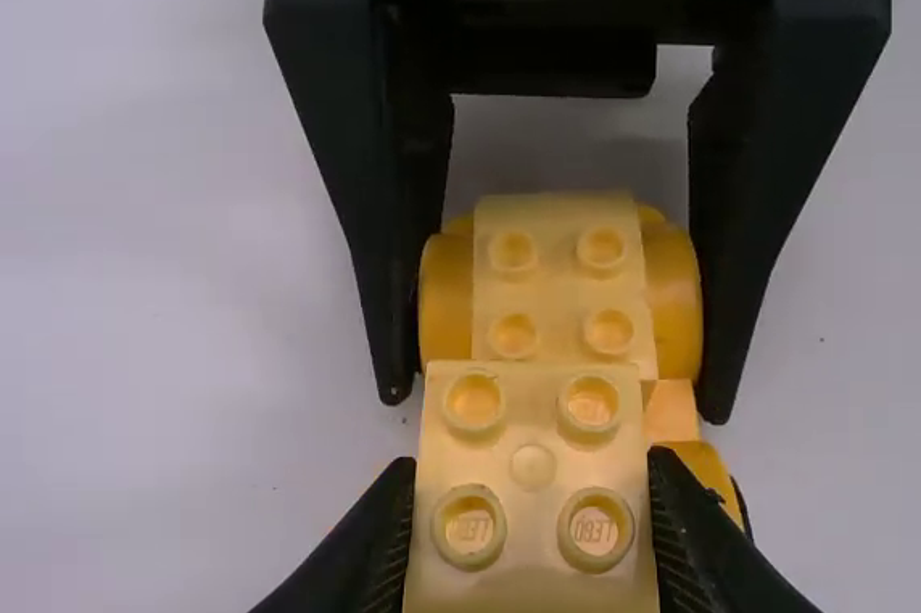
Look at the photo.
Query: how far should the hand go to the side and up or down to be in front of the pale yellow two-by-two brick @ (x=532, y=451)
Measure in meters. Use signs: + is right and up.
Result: +0.000, +0.010
